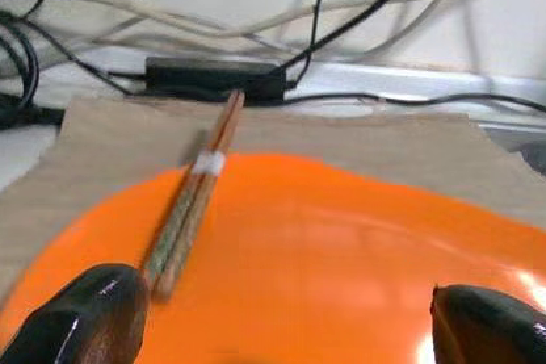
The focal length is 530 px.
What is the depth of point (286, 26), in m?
0.539
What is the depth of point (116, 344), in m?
0.087
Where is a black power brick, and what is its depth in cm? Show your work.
Location: (184, 78)
Edges: (144, 76), (285, 85)
Span in the image = √((285 − 144)² + (85 − 76)²) = 141 px
Real span ≈ 13.5 cm
Depth = focal length × real span ÷ span in the image = 530 × 13.5 ÷ 141 = 50.7 cm
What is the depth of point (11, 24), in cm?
51.4
